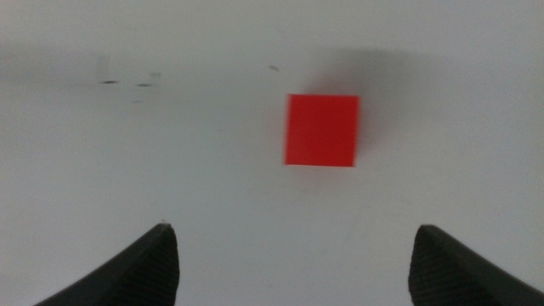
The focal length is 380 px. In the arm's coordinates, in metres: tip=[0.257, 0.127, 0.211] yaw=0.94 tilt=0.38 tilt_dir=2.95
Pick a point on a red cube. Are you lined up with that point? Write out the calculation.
Red cube: at (321, 115)
Spot straight below the gripper: (321, 187)
Offset right in the image ~ 0.002 m
Offset up in the image ~ 0.055 m
Image right, in the arm's axes = (cos(yaw), sin(yaw)) = (cos(0.94), sin(0.94)) = (0.590, 0.808)
Image up, in the arm's axes = (-sin(yaw), cos(yaw)) = (-0.808, 0.590)
Move = offset right * image right + offset up * image up = 0.002 * (0.590, 0.808) + 0.055 * (-0.808, 0.590) = (-0.043, 0.034) m
Goal = tip + move = (0.257, 0.127) + (-0.043, 0.034) = (0.214, 0.161) m
Distance to move = sqrt((-0.043)**2 + 0.034**2) = 0.055 m
Lined up (within 0.02 m)? 0.055 >= 0.02, so no
